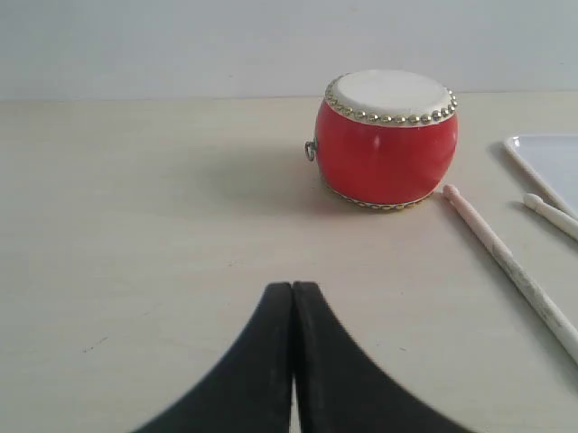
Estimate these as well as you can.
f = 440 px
Prompt: Width across the red drum, please. Answer in a sentence.
Response: Width-wise, the red drum comes in at 13.3 cm.

Prompt: Which is closer: the white tray, the red drum? Answer in a sentence.
Response: Comparing the white tray with the red drum, the nearer to the camera is the red drum.

